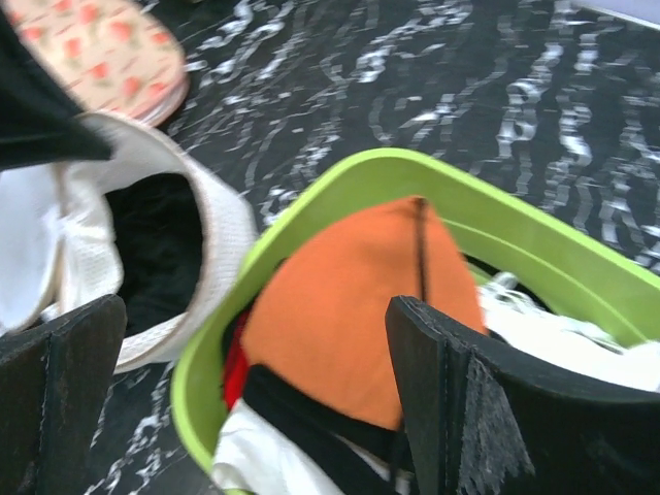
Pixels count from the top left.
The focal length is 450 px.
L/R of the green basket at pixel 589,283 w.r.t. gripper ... right
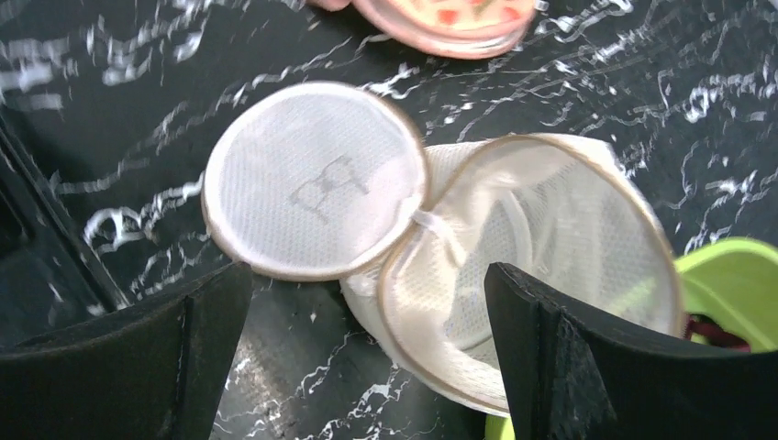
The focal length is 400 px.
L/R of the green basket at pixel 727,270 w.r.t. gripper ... right
